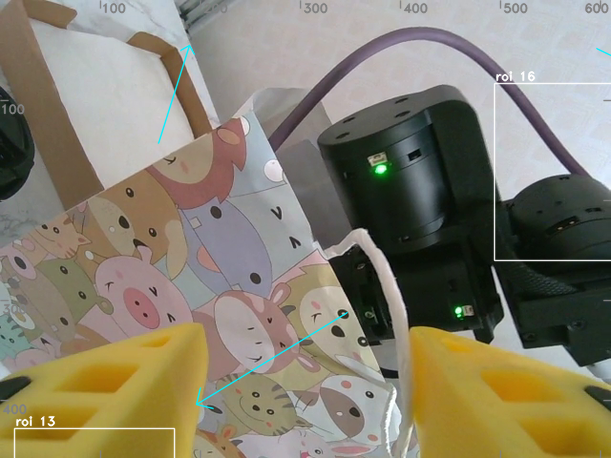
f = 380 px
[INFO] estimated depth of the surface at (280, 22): 26.2 in.
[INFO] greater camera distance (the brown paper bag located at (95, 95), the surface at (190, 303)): The brown paper bag located at (95, 95).
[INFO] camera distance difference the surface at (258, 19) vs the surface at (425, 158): 20.6 in.
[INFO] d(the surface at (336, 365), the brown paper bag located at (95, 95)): 14.5 in.
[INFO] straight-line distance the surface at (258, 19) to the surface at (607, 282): 27.5 in.
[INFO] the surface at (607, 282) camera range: 5.8 in.
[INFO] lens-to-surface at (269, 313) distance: 7.2 in.
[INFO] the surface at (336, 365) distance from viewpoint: 7.3 in.
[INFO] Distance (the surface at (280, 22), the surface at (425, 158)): 24.3 in.
